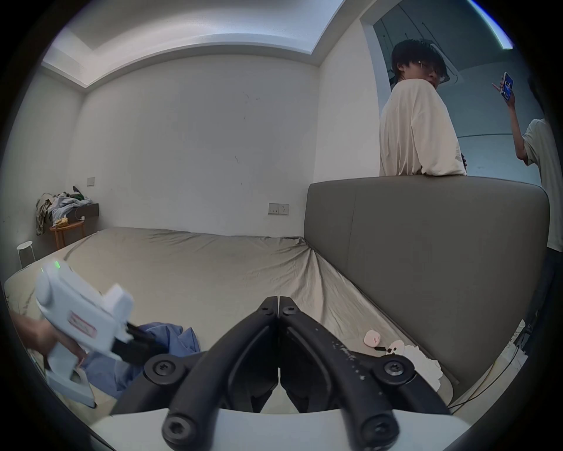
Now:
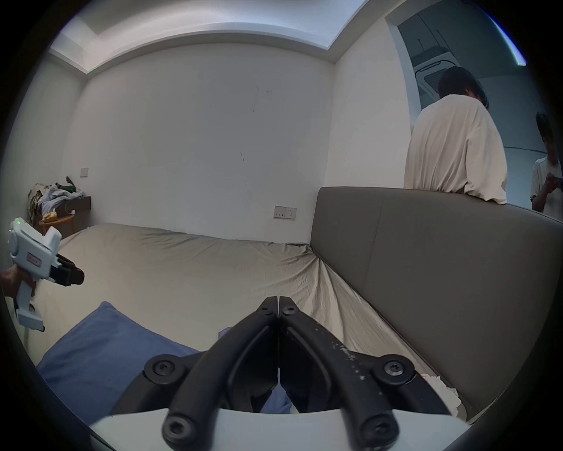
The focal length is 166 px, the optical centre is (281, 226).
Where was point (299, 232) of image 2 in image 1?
[293, 226]
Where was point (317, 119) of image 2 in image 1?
[304, 121]
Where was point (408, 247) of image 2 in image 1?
[378, 226]
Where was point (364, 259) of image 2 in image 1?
[345, 242]
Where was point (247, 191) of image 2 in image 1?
[243, 191]
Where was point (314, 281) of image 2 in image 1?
[303, 265]
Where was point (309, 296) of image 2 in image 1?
[297, 276]
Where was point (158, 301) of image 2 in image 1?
[166, 283]
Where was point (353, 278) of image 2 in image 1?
[337, 261]
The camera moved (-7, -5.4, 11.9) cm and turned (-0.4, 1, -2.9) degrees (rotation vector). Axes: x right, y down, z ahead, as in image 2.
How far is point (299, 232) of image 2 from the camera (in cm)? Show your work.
Match in image 1: (293, 226)
Lens distortion: small
With the camera's turn undone = (293, 226) rotated by (0.4, -1, 2.9) degrees = (290, 225)
Disparity in x = 290 - 299 = -9 px, too small to triangulate
Depth by eye: about 136.8 cm
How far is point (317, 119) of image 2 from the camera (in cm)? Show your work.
Match in image 1: (304, 121)
Lens distortion: too large to triangulate
Depth by eye: about 119.8 cm
